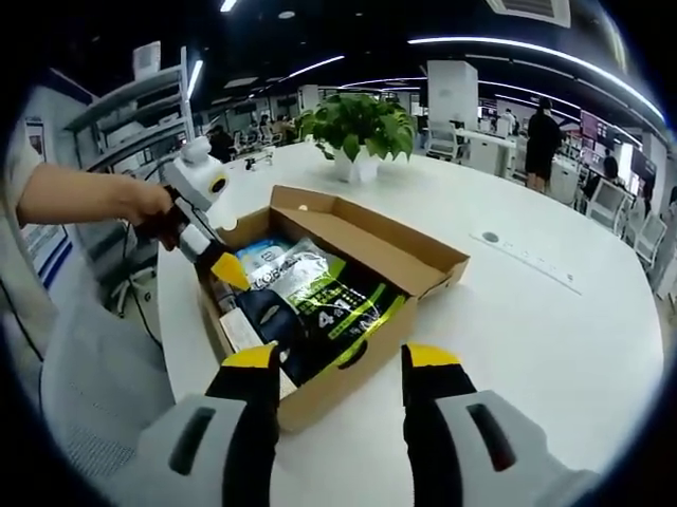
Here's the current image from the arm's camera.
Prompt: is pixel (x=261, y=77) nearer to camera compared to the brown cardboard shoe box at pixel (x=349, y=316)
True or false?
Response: False

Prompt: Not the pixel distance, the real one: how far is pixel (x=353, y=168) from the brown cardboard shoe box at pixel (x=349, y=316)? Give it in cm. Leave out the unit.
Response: 57.1

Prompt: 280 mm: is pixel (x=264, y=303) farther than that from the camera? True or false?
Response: False

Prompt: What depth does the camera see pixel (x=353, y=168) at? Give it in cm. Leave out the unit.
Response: 66.7

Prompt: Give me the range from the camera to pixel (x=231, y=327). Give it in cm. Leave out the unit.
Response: 19.5

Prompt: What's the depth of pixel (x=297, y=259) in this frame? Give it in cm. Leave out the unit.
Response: 27.0

